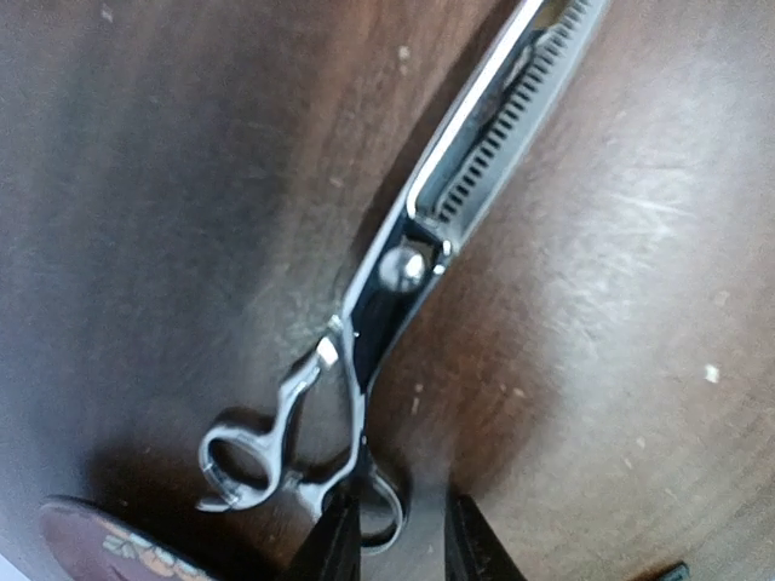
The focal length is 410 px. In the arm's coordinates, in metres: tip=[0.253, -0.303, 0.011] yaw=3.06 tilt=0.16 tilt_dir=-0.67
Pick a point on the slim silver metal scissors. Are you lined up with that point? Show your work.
Slim silver metal scissors: pixel (486, 133)
Going straight down, the gripper lands at: (404, 502)
Error right in the picture ~ 0.014 m
Error up in the picture ~ 0.086 m
Picture right, in the arm's axes = (cos(yaw), sin(yaw)) = (cos(3.06), sin(3.06)) = (-0.997, 0.082)
Picture up, in the arm's axes = (-sin(yaw), cos(yaw)) = (-0.082, -0.997)
Move = error right * picture right + error up * picture up = 0.014 * (-0.997, 0.082) + 0.086 * (-0.082, -0.997) = (-0.021, -0.085) m
New position = tip + move = (0.253, -0.303) + (-0.021, -0.085) = (0.232, -0.388) m
Length of the move = sqrt((-0.021)**2 + (-0.085)**2) = 0.088 m
Lined up (within 0.02 m)? 0.088 >= 0.02, so no
